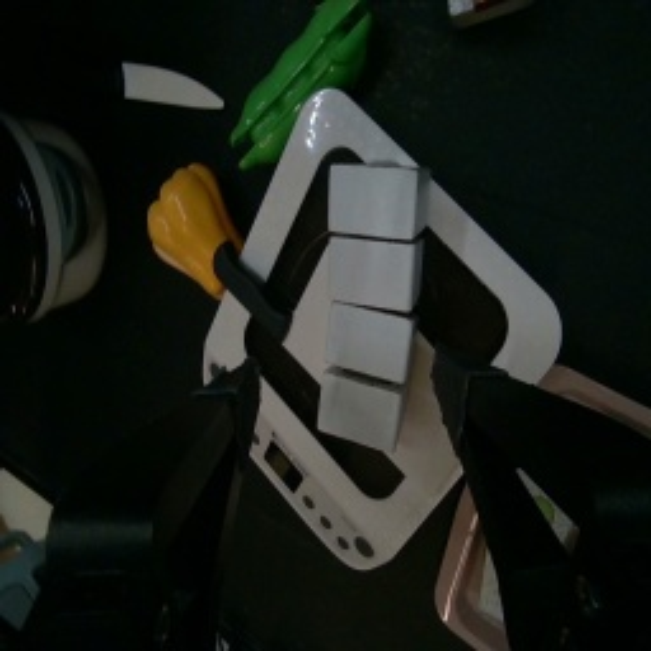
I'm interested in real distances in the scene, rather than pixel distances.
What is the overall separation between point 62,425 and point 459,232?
1.303ft

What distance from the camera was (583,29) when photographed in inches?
7.13

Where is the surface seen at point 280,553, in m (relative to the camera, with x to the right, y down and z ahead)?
(-0.037, 0.138, 0.318)

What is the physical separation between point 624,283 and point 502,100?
0.294ft

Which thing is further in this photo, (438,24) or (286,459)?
(286,459)

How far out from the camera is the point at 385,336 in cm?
17.6

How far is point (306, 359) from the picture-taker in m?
0.230

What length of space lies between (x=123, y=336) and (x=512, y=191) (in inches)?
11.86

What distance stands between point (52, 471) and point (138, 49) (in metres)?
0.335

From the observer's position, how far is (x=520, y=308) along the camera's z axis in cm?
18.4

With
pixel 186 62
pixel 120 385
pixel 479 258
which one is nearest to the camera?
pixel 479 258

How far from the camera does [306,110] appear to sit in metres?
0.205

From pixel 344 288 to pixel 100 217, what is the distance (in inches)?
8.74

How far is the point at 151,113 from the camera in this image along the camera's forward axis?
28.0 cm

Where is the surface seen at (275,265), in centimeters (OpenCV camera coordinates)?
(-3.0, -2.5, 23.4)

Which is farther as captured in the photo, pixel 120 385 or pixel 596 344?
pixel 120 385

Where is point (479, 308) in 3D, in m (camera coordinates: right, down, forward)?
(0.075, -0.005, 0.197)

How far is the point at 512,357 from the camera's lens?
0.190 m

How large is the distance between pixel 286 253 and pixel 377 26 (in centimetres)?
10.4

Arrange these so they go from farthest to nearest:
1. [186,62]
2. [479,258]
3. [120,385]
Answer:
[120,385]
[186,62]
[479,258]

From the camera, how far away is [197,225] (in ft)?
0.772

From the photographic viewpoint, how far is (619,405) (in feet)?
0.647

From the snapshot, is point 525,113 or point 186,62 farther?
point 186,62
